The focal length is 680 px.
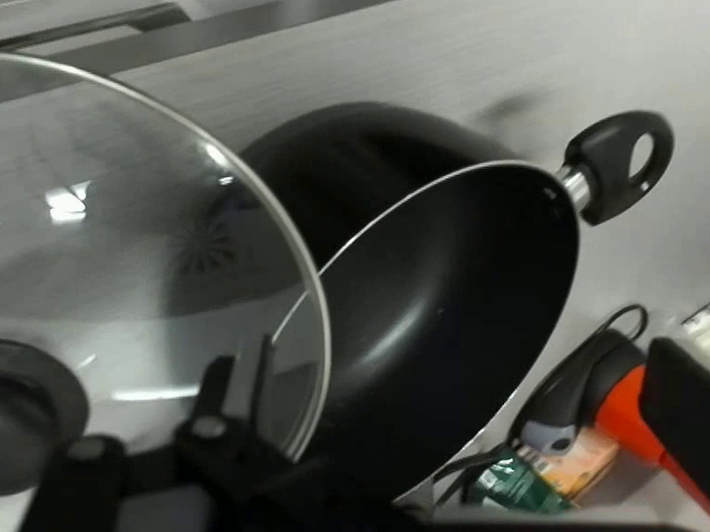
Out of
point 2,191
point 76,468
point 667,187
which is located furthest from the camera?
point 667,187

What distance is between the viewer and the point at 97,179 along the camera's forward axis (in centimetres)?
30.5

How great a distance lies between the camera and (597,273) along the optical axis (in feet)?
2.333

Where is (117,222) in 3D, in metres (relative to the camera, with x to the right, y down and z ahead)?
(-0.114, -0.021, 0.321)

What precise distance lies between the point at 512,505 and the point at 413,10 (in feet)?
1.935

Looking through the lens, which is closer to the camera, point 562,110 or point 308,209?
point 308,209

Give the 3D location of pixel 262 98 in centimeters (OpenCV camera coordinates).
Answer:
(-4.6, -8.4, 33.8)

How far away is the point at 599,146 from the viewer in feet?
1.317

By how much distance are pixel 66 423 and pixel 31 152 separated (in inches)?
4.84

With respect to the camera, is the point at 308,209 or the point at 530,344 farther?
the point at 530,344

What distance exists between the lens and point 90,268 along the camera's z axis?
0.329 m

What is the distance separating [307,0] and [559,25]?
189 mm

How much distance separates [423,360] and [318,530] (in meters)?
0.406

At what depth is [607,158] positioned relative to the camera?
0.407 meters

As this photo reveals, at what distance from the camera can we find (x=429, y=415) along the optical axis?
1.565 feet

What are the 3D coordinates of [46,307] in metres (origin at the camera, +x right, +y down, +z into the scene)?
(-0.152, 0.021, 0.329)

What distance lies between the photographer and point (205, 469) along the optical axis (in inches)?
4.10

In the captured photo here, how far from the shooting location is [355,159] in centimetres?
32.6

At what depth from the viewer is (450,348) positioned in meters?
0.480

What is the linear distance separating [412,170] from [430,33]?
0.115 m

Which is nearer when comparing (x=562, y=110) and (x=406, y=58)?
(x=406, y=58)

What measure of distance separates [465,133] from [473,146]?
21 millimetres

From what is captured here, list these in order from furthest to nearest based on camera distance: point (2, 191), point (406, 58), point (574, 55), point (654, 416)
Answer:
point (574, 55)
point (406, 58)
point (2, 191)
point (654, 416)
